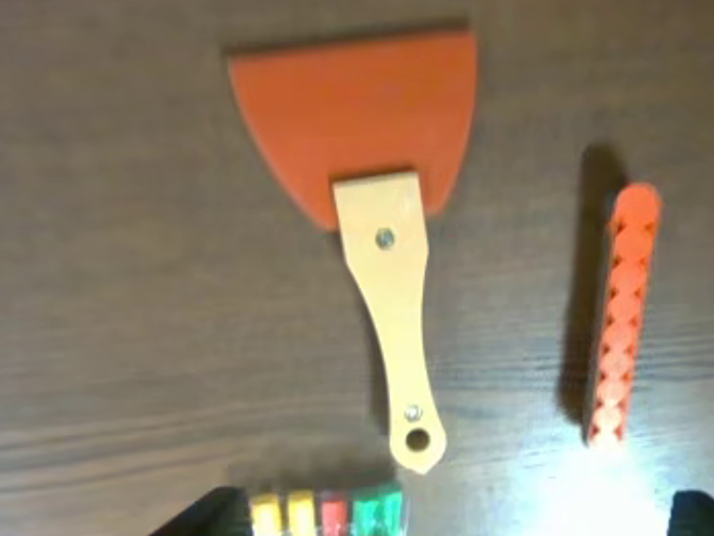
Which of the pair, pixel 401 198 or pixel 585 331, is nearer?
pixel 401 198

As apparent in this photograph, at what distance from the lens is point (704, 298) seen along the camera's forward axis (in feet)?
0.959

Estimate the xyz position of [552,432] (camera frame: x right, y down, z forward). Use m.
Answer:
(0.092, 0.077, 0.302)

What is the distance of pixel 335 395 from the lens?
0.298 m

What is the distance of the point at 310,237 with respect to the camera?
287 mm

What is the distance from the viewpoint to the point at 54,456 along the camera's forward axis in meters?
0.303

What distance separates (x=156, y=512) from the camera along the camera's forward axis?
1.010 feet

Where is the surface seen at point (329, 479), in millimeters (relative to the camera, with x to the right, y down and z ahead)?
(-12, 96, 306)

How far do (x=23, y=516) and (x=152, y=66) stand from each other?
20.0 cm

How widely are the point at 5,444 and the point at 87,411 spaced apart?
0.036 metres

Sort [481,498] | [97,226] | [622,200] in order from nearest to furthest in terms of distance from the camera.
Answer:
[622,200] < [97,226] < [481,498]

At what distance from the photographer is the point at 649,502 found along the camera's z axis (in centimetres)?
30.9

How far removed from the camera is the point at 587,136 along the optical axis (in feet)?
0.920

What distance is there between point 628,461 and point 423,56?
21.0 cm

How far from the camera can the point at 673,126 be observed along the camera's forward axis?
27.9 cm

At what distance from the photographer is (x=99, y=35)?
274 millimetres

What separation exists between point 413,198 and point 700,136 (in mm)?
134

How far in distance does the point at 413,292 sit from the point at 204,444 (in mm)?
116

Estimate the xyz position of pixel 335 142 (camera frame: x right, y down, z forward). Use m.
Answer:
(-0.008, -0.050, 0.271)

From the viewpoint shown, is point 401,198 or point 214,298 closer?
point 401,198

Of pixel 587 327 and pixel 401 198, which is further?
pixel 587 327

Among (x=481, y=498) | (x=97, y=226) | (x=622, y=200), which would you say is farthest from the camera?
(x=481, y=498)

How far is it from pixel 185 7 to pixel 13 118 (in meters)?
0.080
